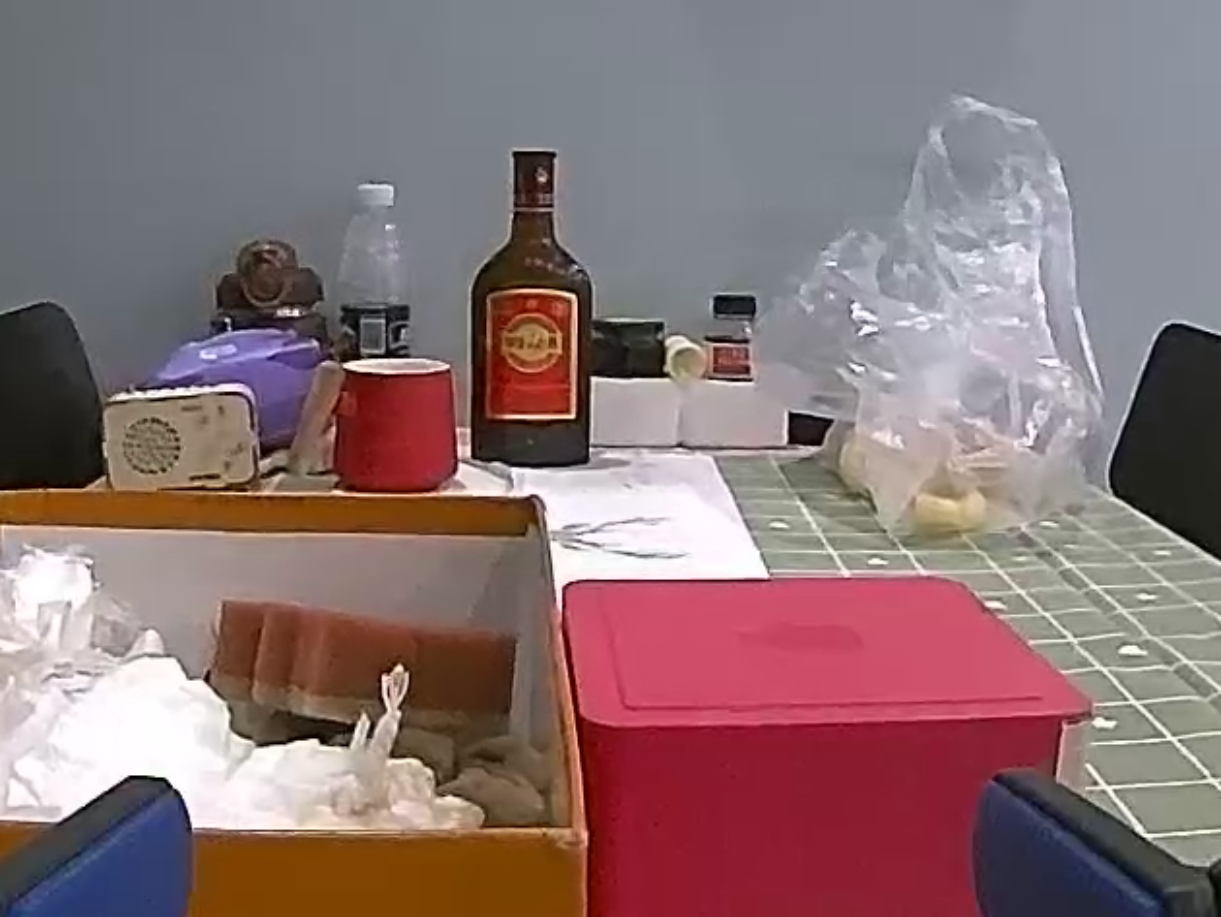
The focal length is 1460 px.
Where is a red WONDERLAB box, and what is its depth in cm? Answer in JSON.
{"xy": [818, 863], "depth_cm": 31.3}
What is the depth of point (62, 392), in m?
1.127
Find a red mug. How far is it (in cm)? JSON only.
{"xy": [392, 427], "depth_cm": 104.8}
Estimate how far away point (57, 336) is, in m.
1.156
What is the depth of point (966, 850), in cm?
31.5
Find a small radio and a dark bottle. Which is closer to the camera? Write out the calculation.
Small radio: pixel (188, 441), depth ≈ 104.0 cm
Dark bottle: pixel (532, 320), depth ≈ 115.1 cm
Compare the depths: 104.0 < 115.1
Closer to the camera: small radio
